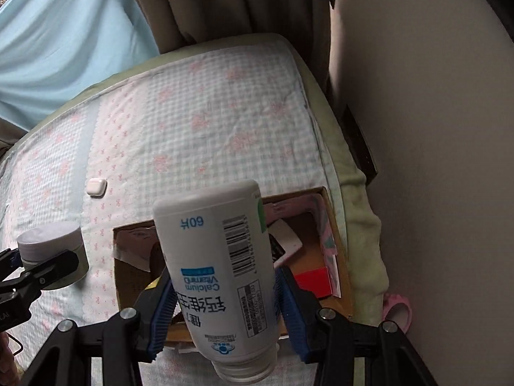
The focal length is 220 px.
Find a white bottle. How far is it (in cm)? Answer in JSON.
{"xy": [212, 234], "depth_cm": 7.6}
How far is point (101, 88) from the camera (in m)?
0.58
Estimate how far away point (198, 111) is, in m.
0.45
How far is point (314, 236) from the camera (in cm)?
33.2
